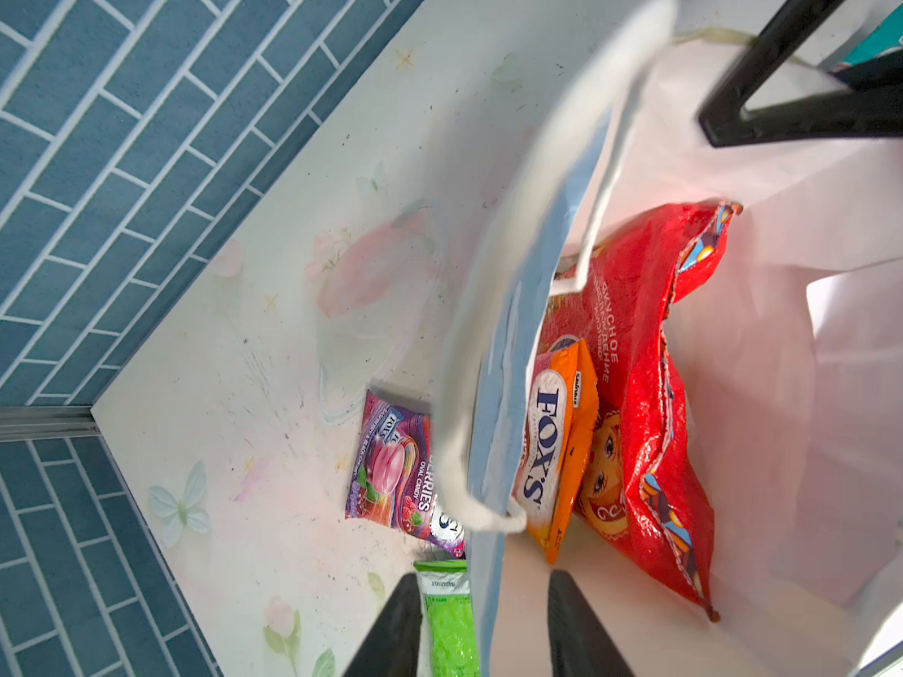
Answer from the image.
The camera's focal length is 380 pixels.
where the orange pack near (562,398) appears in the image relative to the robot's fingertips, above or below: above
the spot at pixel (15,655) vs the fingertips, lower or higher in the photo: lower
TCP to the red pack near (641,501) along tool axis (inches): 3.2
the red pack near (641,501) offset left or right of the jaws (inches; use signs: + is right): +3.3
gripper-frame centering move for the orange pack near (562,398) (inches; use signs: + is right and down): [+2.1, +1.4]
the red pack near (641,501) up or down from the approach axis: down
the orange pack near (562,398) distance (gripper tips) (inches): 6.3
